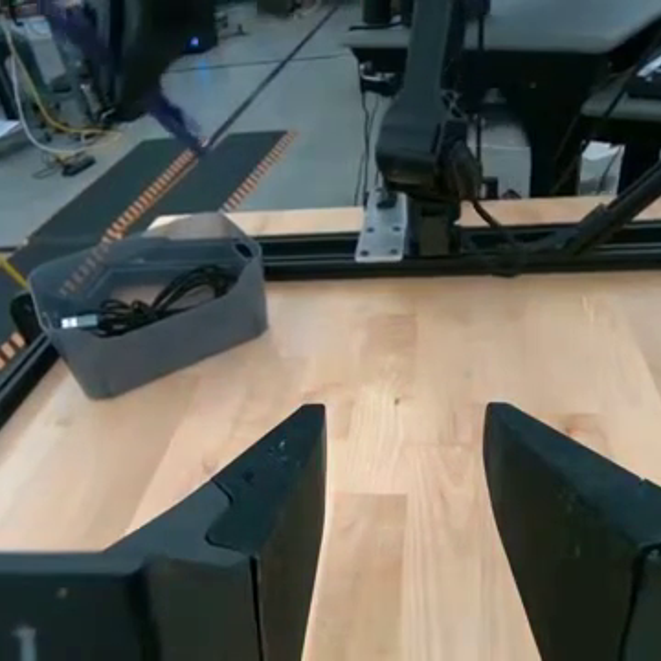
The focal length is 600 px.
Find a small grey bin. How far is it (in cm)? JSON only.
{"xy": [131, 267], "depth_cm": 58.7}
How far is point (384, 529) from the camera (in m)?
0.383
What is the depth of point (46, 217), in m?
3.068
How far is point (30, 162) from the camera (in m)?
3.846
